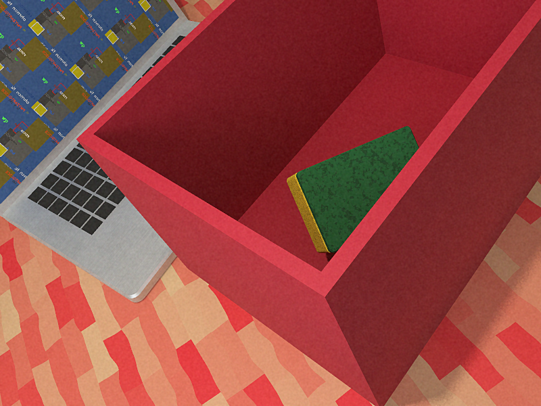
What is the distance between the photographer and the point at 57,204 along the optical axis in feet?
1.799

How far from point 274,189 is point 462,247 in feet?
0.625

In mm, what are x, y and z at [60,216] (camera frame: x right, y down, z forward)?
(-208, 13, 537)

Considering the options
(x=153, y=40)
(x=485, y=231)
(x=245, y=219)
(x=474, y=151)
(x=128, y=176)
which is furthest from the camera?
(x=153, y=40)

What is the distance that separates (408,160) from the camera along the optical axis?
399 mm

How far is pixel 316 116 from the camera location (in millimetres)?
503

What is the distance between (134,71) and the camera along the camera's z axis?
25.31 inches

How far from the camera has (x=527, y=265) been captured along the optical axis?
382 mm

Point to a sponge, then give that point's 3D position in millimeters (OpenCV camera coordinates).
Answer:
[349, 187], at (56, -11, 387)

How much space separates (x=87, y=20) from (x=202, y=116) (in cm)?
28.5

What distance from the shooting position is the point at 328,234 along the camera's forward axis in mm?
380

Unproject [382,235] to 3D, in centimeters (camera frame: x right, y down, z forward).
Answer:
(5.0, 1.5, 24.3)

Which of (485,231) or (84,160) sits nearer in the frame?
(485,231)

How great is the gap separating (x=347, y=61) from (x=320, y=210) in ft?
0.621

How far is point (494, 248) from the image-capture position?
396 mm

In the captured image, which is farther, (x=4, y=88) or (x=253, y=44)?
(x=4, y=88)

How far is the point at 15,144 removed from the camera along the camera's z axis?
0.565m

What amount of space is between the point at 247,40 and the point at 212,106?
0.183 ft
